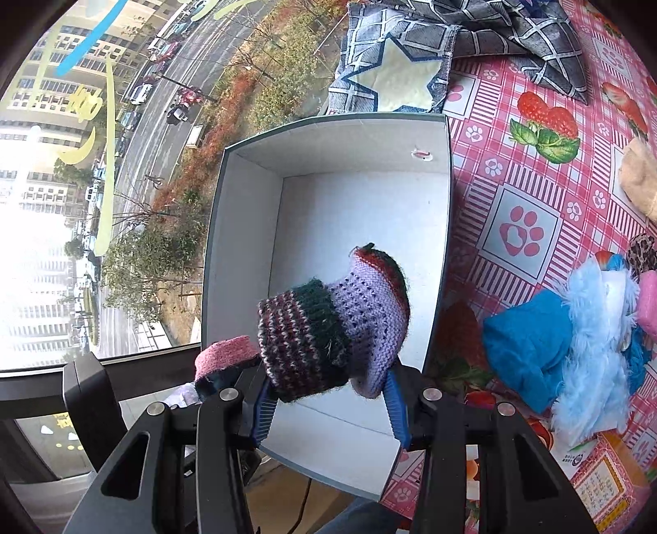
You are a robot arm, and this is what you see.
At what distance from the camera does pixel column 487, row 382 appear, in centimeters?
19.3
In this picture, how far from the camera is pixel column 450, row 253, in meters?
0.213
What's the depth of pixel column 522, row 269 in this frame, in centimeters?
18.0
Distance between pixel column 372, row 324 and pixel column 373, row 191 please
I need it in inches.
7.3
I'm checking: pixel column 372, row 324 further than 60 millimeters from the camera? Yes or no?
yes
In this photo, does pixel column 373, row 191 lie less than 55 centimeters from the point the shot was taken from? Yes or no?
yes
